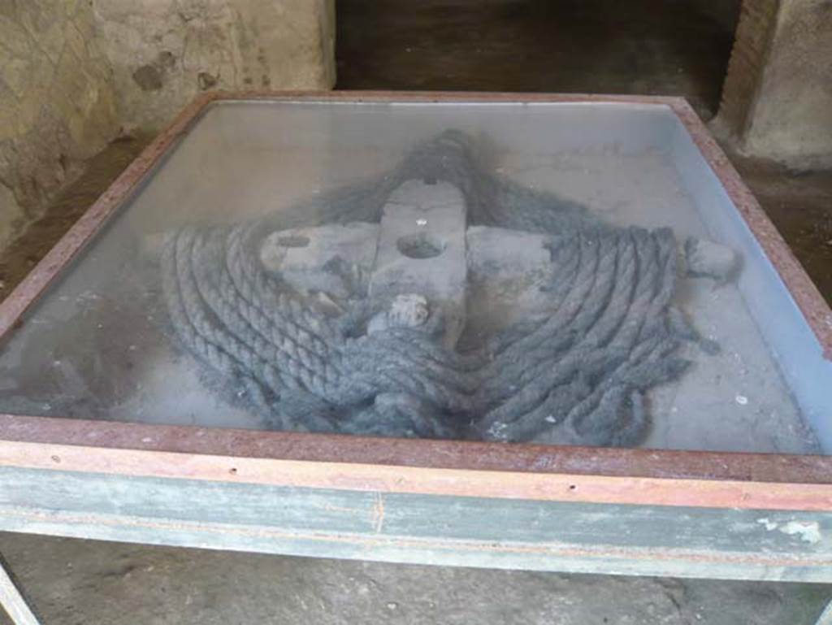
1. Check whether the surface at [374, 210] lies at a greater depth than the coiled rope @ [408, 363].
Yes.
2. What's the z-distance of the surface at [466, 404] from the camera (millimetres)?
About 1647 mm.
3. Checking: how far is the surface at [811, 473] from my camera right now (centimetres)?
Maybe 145.7 cm.
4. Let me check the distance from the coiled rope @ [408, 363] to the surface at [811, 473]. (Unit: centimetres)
Just about 56.2 cm.
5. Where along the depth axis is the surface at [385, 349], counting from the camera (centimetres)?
169.3 cm or so.
